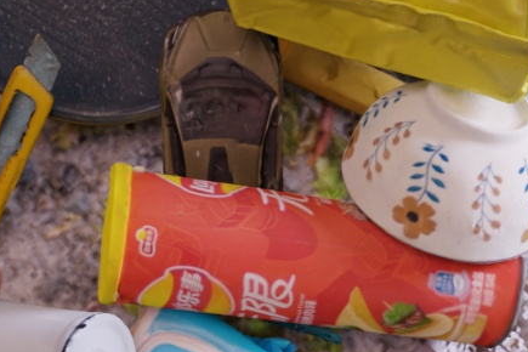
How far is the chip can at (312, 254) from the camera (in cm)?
58.2
